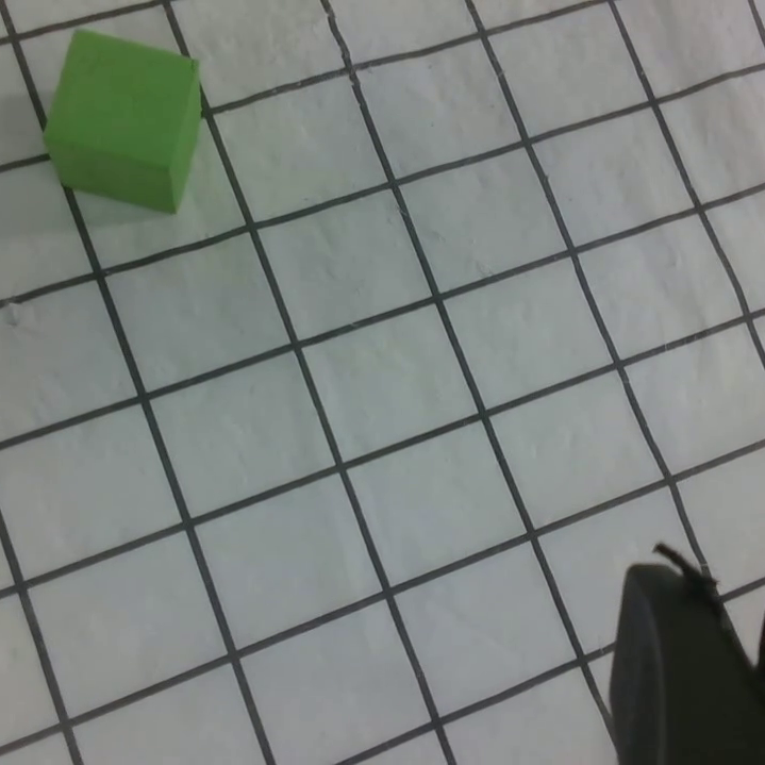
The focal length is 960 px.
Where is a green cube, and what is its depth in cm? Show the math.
Location: (125, 118)
Opposite edges: (105, 197), (143, 44)
Size in the image = √((143 - 105)² + (197 - 44)²) = 158 px
Physical size ≈ 4.6 cm
Distance from the camera = focal length × physical size / size in the image = 960 × 4.6 / 158 = 27.9 cm
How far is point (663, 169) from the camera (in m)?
0.329
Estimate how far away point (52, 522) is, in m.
0.278
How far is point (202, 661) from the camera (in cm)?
27.8
